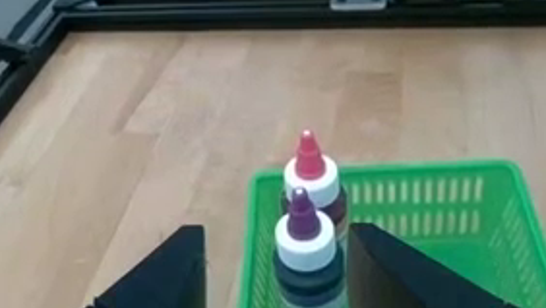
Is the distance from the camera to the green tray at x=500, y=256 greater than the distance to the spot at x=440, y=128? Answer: No.
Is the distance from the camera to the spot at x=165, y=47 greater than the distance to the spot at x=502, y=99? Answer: Yes.
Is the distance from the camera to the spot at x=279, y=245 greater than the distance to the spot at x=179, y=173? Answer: No.
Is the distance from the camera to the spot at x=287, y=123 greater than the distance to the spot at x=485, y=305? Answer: Yes.
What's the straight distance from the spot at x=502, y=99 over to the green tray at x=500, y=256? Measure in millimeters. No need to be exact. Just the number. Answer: 164
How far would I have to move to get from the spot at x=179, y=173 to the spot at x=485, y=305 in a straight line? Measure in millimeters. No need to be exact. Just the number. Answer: 402
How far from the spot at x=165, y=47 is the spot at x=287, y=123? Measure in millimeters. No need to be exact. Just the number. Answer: 172
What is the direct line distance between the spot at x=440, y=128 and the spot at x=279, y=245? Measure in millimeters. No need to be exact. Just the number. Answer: 230
